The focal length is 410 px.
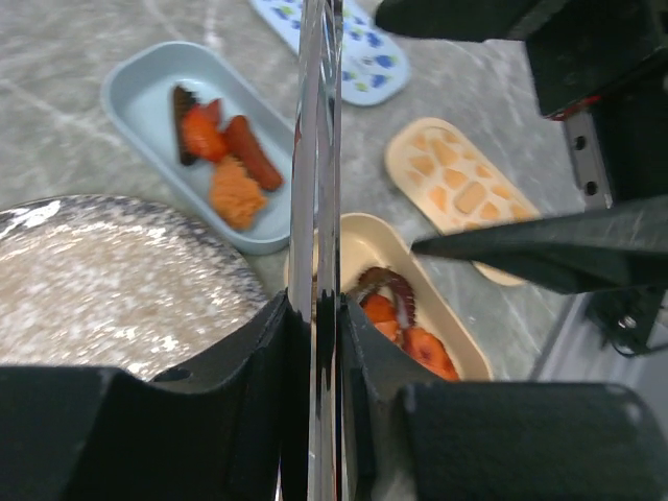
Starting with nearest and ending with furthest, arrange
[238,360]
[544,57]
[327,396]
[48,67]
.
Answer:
1. [238,360]
2. [327,396]
3. [544,57]
4. [48,67]

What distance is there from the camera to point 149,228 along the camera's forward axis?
12.29 inches

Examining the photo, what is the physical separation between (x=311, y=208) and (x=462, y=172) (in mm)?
326

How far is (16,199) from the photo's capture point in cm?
30.7

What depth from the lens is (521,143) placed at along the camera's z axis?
453 mm

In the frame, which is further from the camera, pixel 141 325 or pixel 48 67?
pixel 48 67

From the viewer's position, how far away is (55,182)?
1.042 feet

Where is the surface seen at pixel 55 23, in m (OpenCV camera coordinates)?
(-0.245, -0.203, 0.357)

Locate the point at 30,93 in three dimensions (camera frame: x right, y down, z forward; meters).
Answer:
(-0.249, -0.132, 0.333)

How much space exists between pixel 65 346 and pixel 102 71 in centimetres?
23.7

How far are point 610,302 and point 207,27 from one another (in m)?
0.48

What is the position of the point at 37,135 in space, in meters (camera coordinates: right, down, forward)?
(-0.238, -0.095, 0.325)

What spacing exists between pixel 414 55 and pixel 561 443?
19.23 inches

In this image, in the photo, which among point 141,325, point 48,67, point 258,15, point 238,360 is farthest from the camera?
point 258,15

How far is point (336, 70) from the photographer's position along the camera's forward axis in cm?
12.8

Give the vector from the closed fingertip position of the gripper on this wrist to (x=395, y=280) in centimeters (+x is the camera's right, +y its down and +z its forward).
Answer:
(5.8, 0.5, 19.1)

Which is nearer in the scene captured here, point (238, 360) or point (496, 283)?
point (238, 360)

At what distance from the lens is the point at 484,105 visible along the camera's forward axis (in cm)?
45.6

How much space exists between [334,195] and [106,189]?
10.73 inches

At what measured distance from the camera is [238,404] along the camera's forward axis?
0.07 m

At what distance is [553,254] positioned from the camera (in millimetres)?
129

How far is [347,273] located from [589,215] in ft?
0.78

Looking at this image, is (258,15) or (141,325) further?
(258,15)

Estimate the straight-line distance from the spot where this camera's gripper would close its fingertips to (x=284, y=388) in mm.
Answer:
43

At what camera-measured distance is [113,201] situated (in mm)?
304

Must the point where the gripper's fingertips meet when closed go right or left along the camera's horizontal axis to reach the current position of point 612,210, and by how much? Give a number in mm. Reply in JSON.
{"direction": "right", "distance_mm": 86}

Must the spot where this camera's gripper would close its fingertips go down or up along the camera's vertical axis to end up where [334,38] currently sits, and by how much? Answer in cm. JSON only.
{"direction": "up", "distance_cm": 8.6}
